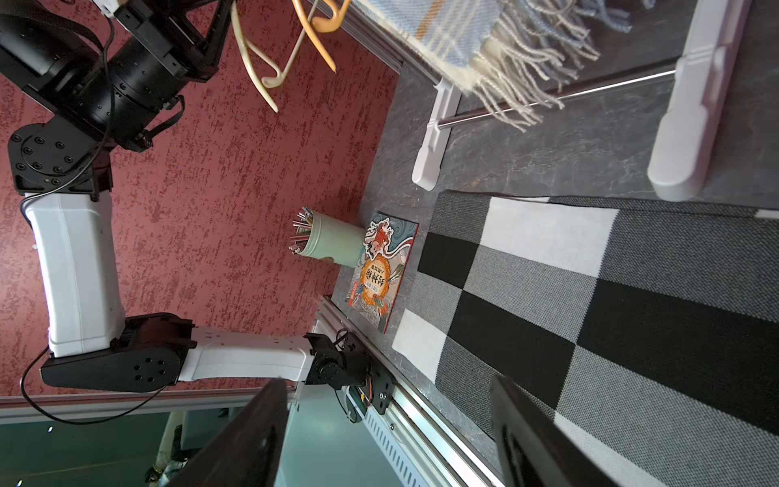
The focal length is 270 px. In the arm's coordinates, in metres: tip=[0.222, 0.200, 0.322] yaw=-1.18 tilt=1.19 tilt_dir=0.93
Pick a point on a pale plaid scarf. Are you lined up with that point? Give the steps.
Pale plaid scarf: at (499, 46)
Spot straight below the gripper: (634, 390)
Offset right in the picture ~ 0.025 m, after correcting for the viewing angle (in raw pixels, the point is left of the landing spot)
Offset up in the picture ~ 0.274 m
Picture right, in the arm's axes = (cos(yaw), sin(yaw)) = (cos(-1.18), sin(-1.18)) = (0.381, -0.925)
Picture up, in the arm's axes = (-sin(yaw), cos(yaw)) = (0.925, 0.381)
Move = offset right * picture right + offset up * picture up = 0.025 * (0.381, -0.925) + 0.274 * (0.925, 0.381) = (0.263, 0.081) m
Goal = tip + move = (0.222, 0.200) + (0.263, 0.081) = (0.485, 0.281) m
Length of the move = sqrt(0.263**2 + 0.081**2) = 0.275 m
Lined up (within 0.02 m)? 0.275 >= 0.02, so no
